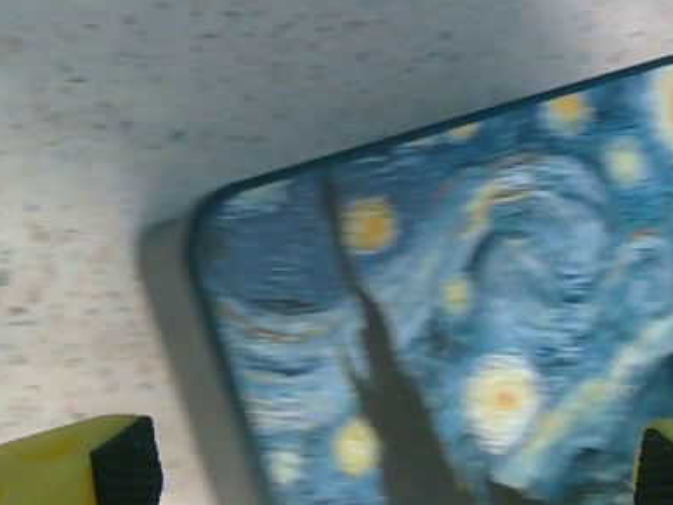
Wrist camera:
* **measured depth of the Starry-Night-printed box seen at (488,344):** 16cm
* **nearer of the point at (484,493) and the point at (193,144):** the point at (484,493)
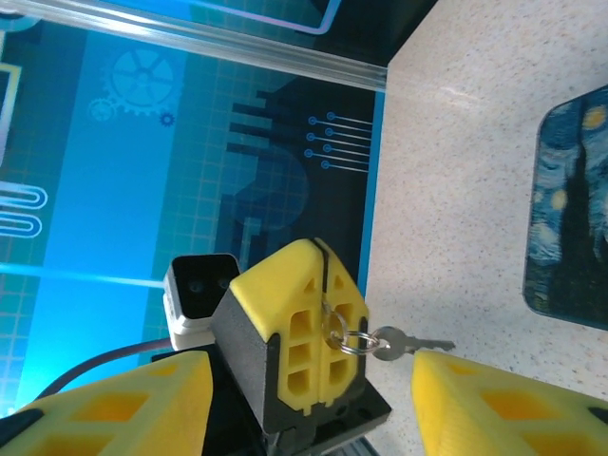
* **measured depth of the star-painted box seen at (570,199):** 21cm
* **nearer of the point at (121,263) and the point at (233,336):** the point at (233,336)
